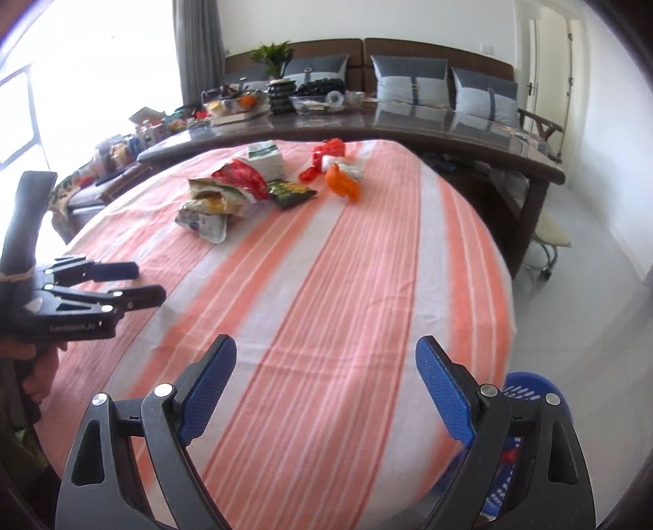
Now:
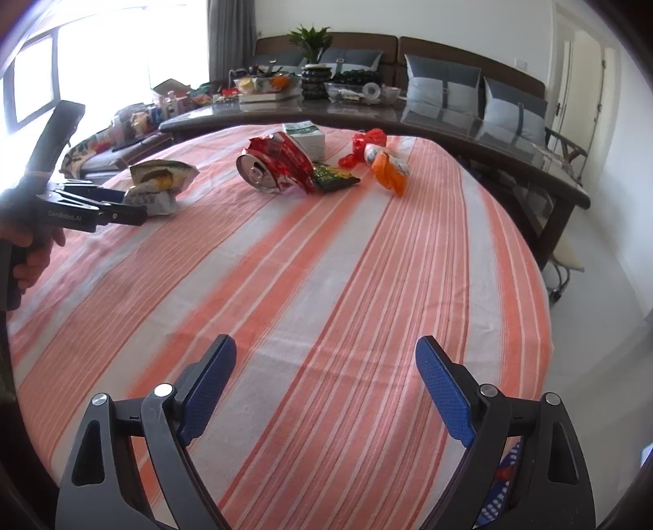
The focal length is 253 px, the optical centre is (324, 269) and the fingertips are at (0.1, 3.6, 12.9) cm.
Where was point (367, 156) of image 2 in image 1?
[323, 168]
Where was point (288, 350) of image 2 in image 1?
[248, 352]
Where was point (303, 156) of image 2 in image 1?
[260, 178]
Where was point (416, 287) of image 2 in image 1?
[362, 286]
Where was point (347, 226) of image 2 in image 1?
[302, 238]
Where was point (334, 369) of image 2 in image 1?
[286, 365]
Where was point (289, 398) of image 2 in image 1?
[249, 392]
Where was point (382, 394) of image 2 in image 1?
[327, 384]
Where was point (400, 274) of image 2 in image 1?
[349, 276]
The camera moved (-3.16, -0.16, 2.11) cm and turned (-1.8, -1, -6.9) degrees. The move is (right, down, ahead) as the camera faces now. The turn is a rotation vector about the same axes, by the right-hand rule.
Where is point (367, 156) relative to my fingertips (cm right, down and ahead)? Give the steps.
Same point in image 1: (323, 168)
Lens distortion: too large to triangulate
Estimated depth: about 28.5 cm
Right of the camera: about 5.3 cm
Down from the camera: about -13.9 cm
From the fingertips = (right, down, depth) - fingertips = (5.3, -13.9, 28.5) - (0.1, 3.6, 12.9) = (5.2, -17.5, 15.6) cm
Is that point where the fingertips would close? no
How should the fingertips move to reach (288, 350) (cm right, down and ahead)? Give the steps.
Same point in image 1: (248, 352)
Lens distortion: too large to triangulate
Estimated depth: about 12.9 cm
Right of the camera: about -1.9 cm
Down from the camera: about 4.3 cm
From the fingertips = (right, down, depth) - fingertips = (-1.9, 4.3, 12.9) - (0.1, 3.6, 12.9) = (-2.0, 0.7, 0.0) cm
Is that point where the fingertips would close? yes
